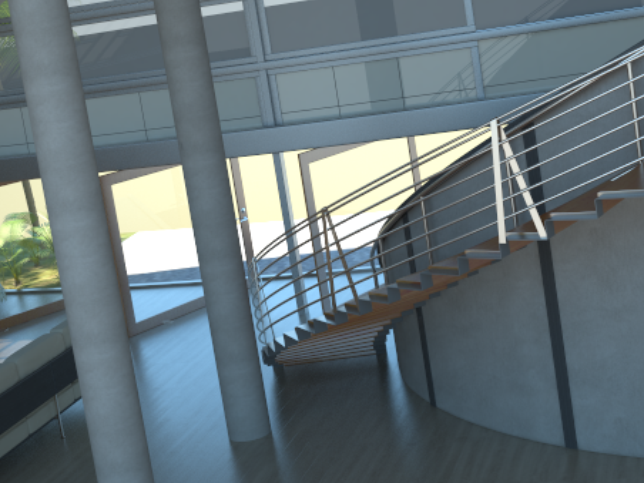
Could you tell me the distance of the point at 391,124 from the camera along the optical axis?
45.9ft

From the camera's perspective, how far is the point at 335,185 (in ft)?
47.9

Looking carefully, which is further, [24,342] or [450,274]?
[24,342]

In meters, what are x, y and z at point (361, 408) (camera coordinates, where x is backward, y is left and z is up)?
(-11.51, -0.36, -1.49)

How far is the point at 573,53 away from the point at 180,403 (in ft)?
18.5

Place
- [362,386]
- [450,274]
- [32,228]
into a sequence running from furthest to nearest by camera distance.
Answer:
[32,228] > [362,386] > [450,274]

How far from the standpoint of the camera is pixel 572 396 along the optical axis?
31.8 ft

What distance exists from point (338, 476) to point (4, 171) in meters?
7.50

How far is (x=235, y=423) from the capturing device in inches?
439

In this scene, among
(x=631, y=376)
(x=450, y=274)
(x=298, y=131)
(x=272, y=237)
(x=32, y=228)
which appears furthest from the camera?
(x=272, y=237)

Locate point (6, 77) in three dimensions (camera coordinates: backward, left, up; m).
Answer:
(-15.75, 3.93, 2.04)

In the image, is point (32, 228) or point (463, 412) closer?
point (463, 412)

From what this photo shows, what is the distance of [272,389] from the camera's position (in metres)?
12.4

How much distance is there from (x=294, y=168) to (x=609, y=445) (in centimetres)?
1814

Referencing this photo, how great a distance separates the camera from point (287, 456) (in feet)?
34.9

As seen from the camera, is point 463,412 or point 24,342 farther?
point 24,342

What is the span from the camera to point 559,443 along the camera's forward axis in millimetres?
9890

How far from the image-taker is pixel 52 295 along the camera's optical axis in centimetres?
1725

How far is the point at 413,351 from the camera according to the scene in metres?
11.4

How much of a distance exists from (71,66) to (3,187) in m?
8.67

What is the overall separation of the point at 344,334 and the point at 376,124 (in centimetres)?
360

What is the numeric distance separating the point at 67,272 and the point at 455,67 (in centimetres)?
662

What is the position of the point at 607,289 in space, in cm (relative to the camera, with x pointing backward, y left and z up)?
(-923, -209, -35)
